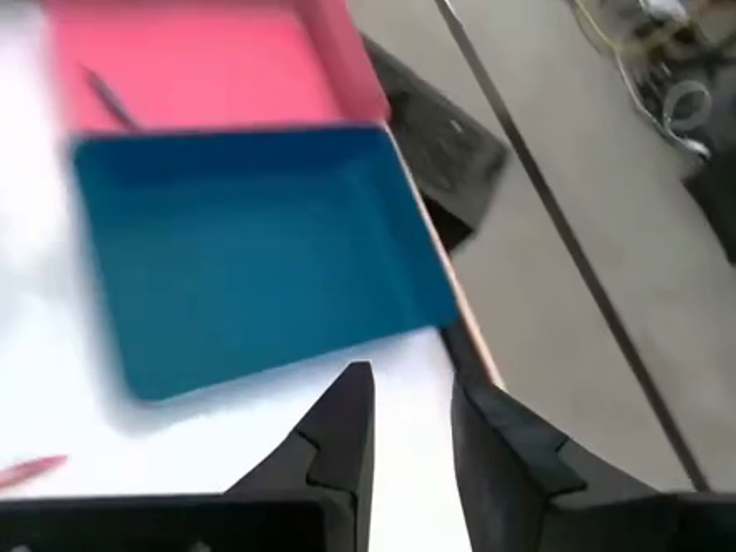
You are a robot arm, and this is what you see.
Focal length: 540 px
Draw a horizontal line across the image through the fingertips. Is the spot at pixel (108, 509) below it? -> Yes.
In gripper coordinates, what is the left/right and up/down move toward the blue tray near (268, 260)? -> Left: 3.7 in, then down: 2.9 in.
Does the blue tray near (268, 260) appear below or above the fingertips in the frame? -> Above.
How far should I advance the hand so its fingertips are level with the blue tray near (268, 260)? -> 13.8 in.
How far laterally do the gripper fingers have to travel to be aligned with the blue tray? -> Left: 3.7 in.
